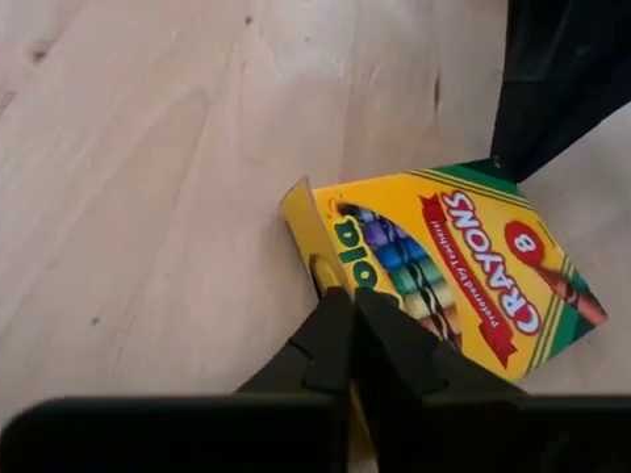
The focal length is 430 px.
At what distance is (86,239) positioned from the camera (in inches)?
3.69

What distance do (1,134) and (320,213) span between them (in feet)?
0.248

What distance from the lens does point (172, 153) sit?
11.3 cm

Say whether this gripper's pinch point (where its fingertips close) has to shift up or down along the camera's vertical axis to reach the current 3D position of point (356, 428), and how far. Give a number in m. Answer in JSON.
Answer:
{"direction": "down", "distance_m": 0.025}

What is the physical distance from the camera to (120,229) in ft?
0.321

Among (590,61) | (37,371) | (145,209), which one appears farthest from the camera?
(590,61)

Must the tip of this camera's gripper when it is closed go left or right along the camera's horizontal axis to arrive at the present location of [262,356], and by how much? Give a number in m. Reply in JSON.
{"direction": "left", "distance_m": 0.023}

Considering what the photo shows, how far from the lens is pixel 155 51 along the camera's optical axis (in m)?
0.127

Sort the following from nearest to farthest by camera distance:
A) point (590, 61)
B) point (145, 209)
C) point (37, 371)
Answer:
point (37, 371) < point (145, 209) < point (590, 61)

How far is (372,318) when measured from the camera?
0.085 metres

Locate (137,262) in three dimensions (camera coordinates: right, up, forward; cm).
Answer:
(-4.0, -0.6, 9.6)

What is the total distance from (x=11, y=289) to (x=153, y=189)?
37 mm

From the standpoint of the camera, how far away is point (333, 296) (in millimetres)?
97

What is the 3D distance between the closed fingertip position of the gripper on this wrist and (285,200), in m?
0.033

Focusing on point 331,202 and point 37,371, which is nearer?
point 37,371

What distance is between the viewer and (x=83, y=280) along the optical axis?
0.294 ft

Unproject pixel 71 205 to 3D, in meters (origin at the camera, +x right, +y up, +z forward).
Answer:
(-0.055, 0.007, 0.096)

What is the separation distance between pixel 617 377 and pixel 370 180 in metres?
0.112

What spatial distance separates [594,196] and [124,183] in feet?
0.649

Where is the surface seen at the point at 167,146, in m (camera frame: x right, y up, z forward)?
(-0.039, 0.024, 0.113)

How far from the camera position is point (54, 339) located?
3.26 inches

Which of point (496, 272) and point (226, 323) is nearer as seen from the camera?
point (226, 323)

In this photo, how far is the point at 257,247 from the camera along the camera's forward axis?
0.110 metres

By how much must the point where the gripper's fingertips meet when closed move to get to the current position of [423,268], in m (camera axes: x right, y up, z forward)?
(0.018, 0.010, 0.001)

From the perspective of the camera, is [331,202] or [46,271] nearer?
[46,271]
